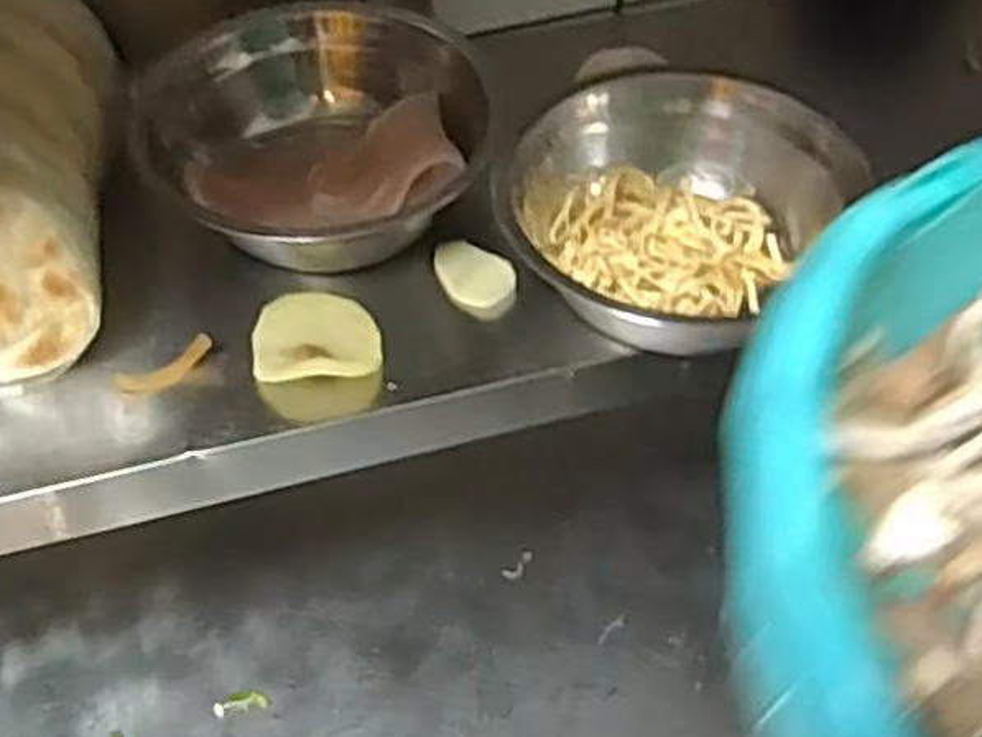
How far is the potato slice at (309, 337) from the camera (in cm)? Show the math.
Edge pixels: (251, 337), (382, 337)
True span ≈ 6.8 cm
Apparent span = 382 - 251 = 131 px
Focal length ≈ 1040 px
Depth = focal length · true span / apparent span = 1040 · 6.8 / 131 = 54.0 cm
